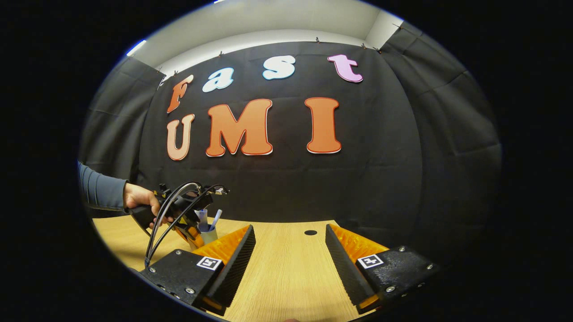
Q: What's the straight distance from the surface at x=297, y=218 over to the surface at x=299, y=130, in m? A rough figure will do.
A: 0.48 meters
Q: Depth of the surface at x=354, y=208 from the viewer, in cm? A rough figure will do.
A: 64 centimeters
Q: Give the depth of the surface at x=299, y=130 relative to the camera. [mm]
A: 642 millimeters
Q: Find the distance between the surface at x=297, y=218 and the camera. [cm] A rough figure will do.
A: 67 centimeters
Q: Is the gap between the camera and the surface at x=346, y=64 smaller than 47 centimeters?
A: no
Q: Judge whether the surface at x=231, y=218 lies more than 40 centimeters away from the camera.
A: yes
